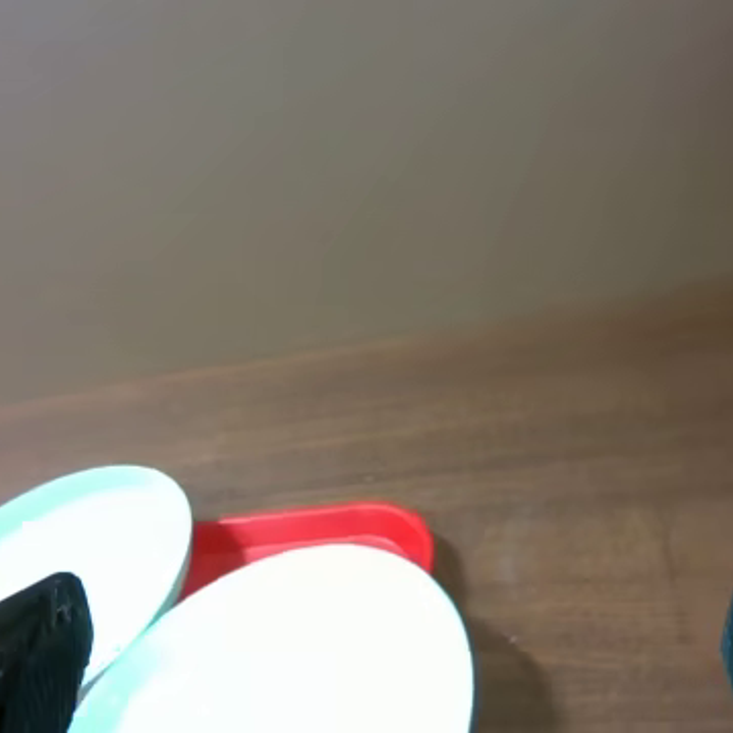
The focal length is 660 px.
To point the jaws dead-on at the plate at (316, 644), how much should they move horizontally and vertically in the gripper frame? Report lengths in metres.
0.043 left, 0.175 down

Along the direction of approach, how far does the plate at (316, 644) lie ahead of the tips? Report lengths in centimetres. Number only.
15.3

